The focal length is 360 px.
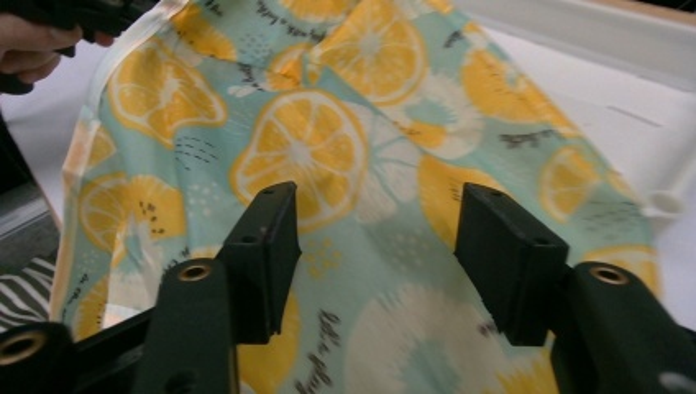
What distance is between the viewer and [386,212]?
0.462ft

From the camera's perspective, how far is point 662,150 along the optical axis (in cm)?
23.3

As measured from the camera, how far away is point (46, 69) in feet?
0.782

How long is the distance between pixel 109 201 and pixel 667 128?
0.338 metres

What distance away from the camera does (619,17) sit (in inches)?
11.10

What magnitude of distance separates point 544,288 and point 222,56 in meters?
0.169

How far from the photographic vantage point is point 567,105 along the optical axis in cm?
26.9

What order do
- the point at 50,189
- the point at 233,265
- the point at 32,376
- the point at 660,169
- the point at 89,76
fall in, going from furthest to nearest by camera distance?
1. the point at 89,76
2. the point at 50,189
3. the point at 660,169
4. the point at 233,265
5. the point at 32,376

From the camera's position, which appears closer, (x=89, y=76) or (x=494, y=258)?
(x=494, y=258)

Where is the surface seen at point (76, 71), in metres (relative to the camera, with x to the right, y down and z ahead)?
(-0.269, -0.125, 0.351)

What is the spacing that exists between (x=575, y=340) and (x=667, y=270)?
0.168m

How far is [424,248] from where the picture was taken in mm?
132

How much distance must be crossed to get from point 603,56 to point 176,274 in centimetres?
37.1

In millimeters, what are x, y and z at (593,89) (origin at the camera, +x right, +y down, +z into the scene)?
(194, -85, 279)

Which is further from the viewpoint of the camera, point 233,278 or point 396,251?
point 396,251

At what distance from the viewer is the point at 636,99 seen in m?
0.267

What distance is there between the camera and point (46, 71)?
23.9 centimetres

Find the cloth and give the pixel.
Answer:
[329,148]
